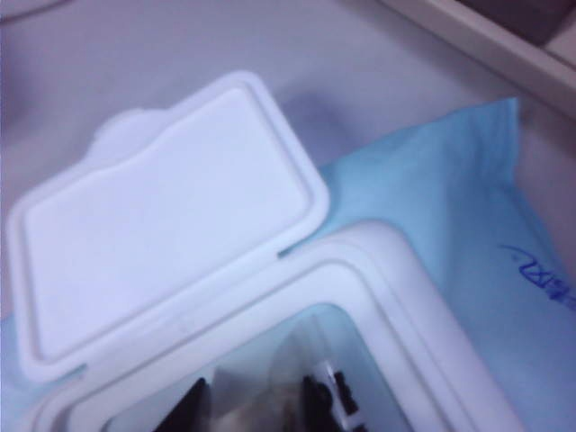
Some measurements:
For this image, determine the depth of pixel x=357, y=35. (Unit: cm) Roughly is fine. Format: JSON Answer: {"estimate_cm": 18}
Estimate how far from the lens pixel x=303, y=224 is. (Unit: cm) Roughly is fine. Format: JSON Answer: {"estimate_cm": 11}
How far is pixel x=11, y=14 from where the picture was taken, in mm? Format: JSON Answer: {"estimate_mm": 186}
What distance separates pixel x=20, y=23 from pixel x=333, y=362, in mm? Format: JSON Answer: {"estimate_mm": 201}
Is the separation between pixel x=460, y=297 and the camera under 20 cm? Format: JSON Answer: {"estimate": true}
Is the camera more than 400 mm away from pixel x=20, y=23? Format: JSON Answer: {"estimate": false}
